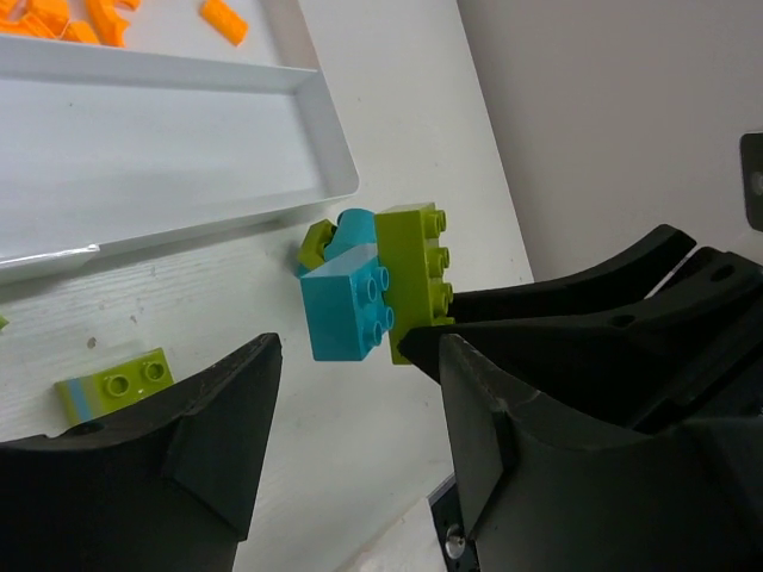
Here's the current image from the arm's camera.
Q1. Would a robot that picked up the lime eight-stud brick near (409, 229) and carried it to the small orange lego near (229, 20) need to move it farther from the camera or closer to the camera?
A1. farther

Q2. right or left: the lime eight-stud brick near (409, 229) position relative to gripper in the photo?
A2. right

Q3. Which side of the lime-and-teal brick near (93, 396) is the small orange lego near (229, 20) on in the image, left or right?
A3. right

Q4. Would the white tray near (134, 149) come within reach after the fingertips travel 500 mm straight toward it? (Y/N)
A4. Y

